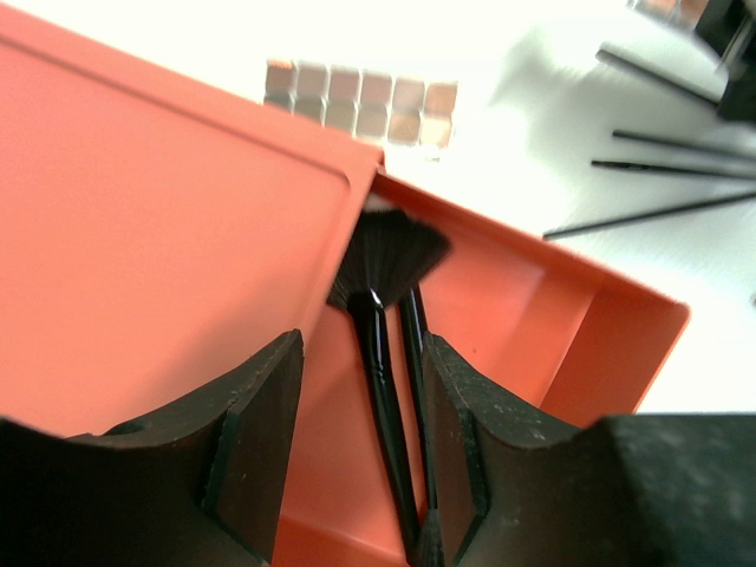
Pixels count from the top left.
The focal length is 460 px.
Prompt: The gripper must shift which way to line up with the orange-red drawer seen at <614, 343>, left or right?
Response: Right, no doubt.

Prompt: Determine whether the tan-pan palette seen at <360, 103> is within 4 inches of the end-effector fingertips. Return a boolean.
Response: False

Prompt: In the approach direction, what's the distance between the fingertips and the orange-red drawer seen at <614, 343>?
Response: Around 1.2 inches forward.

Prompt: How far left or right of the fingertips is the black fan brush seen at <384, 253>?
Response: Close to 0.3 inches right.

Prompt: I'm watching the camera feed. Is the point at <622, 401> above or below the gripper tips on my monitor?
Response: The point at <622, 401> appears below the gripper tips in the photo.

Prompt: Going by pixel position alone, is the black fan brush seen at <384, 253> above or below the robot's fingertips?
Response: In the frame, the black fan brush seen at <384, 253> is above the robot's fingertips.

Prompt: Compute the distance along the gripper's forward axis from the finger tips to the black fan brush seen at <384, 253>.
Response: 2.7 inches along the approach axis.

